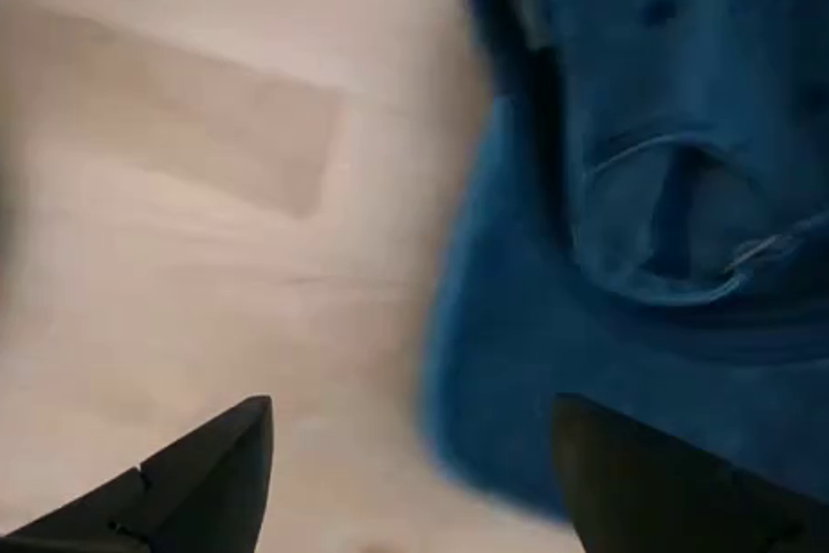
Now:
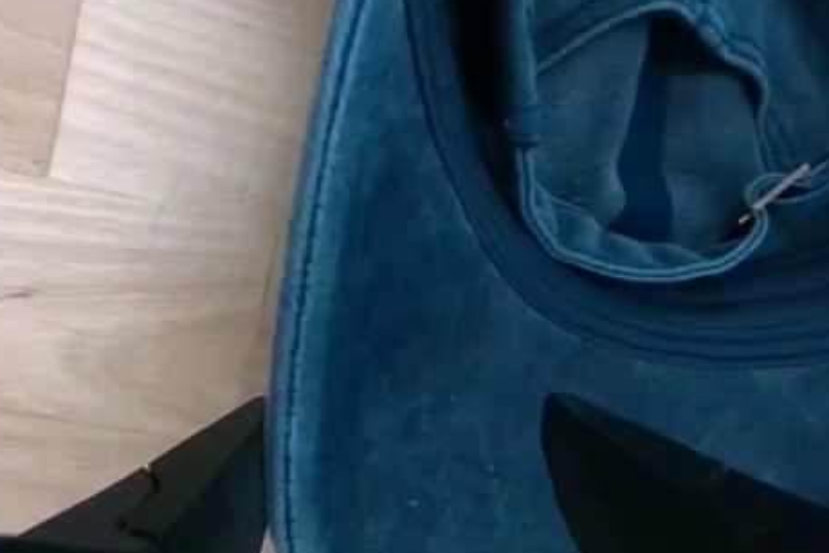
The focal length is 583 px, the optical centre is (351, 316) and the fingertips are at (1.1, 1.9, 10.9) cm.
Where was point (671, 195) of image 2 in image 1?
[690, 247]
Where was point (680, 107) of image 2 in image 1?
[704, 190]
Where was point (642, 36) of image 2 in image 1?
[667, 152]
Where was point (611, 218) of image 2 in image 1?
[643, 261]
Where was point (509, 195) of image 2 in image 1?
[565, 249]
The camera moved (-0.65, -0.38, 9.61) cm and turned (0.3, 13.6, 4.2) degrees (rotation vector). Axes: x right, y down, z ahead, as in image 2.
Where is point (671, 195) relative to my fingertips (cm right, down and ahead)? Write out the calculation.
In image 1: (690, 247)
Lens distortion: small
With the camera's turn undone = (690, 247) rotated by (-0.3, -13.6, -4.2) degrees = (519, 239)
Shift in x = 519 - 671 = -152 px
Pixels from centre = 519 - 351 = 168 px
Depth = (focal length * move right - pixels from centre * move ahead) / shift = (583 * (-0.65) - 168 * 9.61) / (-152) = (-378.95 - 1614.48) / (-152) = -1993.43 / (-152) = 13.1 cm
Right of the camera = (x - centre x) * depth / focal length = (671 - 351) * 13.1 / 583 = 7.2 cm
Down from the camera = (y - centre y) * depth / focal length = (195 - 316) * 13.1 / 583 = -2.7 cm
Offset = (right, down, depth) - fingertips = (7.2, -2.7, 13.1) - (1.1, 1.9, 10.9) = (6.1, -4.6, 2.2) cm
Is that point where the fingertips would close? no
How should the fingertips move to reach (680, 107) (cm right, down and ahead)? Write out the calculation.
In image 1: (704, 190)
Lens distortion: small
With the camera's turn undone = (704, 190) rotated by (-0.3, -13.6, -4.2) degrees = (527, 188)
Shift in x = 527 - 680 = -153 px
Pixels from centre = 527 - 351 = 176 px
Depth = (focal length * move right - pixels from centre * move ahead) / shift = (583 * (-0.65) - 176 * 9.61) / (-153) = (-378.95 - 1691.36) / (-153) = -2070.31 / (-153) = 13.5 cm
Right of the camera = (x - centre x) * depth / focal length = (680 - 351) * 13.5 / 583 = 7.6 cm
Down from the camera = (y - centre y) * depth / focal length = (107 - 316) * 13.5 / 583 = -4.8 cm
Offset = (right, down, depth) - fingertips = (7.6, -4.8, 13.5) - (1.1, 1.9, 10.9) = (6.5, -6.7, 2.6) cm
Is that point where the fingertips would close? no
